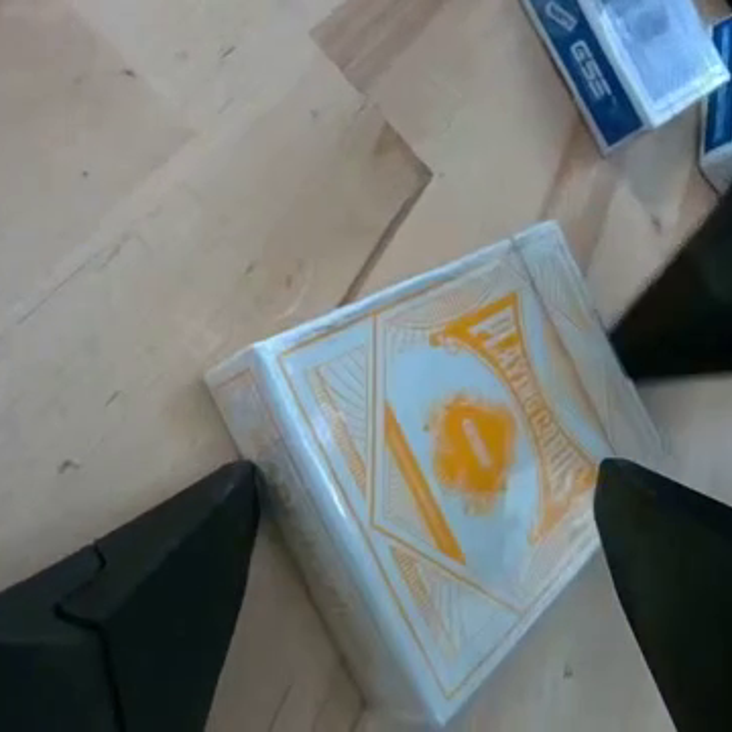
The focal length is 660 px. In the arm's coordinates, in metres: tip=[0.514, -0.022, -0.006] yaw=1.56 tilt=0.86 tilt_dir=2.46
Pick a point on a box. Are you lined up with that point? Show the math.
Box: pixel (456, 458)
Going straight down, the gripper lands at: (430, 486)
Error right in the picture ≈ 0.006 m
Error up in the picture ≈ 0.005 m
Picture right, in the arm's axes = (cos(yaw), sin(yaw)) = (cos(1.56), sin(1.56)) = (0.011, 1.000)
Picture up, in the arm's axes = (-sin(yaw), cos(yaw)) = (-1.000, 0.011)
Move = error right × picture right + error up × picture up = 0.006 × (0.011, 1.000) + 0.005 × (-1.000, 0.011) = (-0.005, 0.006) m
New position = tip + move = (0.514, -0.022) + (-0.005, 0.006) = (0.509, -0.016) m
Length of the move = √((-0.005)² + 0.006²) = 0.008 m
Lined up (within 0.02 m)? 0.008 < 0.02, so yes
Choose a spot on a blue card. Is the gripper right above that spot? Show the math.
Blue card: pixel (639, 59)
Going straight down, the gripper lands at: (430, 486)
Error right in the picture ≈ 0.088 m
Error up in the picture ≈ 0.133 m
Picture right, in the arm's axes = (cos(yaw), sin(yaw)) = (cos(1.56), sin(1.56)) = (0.011, 1.000)
Picture up, in the arm's axes = (-sin(yaw), cos(yaw)) = (-1.000, 0.011)
Move = error right × picture right + error up × picture up = 0.088 × (0.011, 1.000) + 0.133 × (-1.000, 0.011) = (-0.132, 0.089) m
New position = tip + move = (0.514, -0.022) + (-0.132, 0.089) = (0.382, 0.067) m
Length of the move = √((-0.132)² + 0.089²) = 0.159 m
Lined up (within 0.02 m)? 0.159 ≥ 0.02, so no
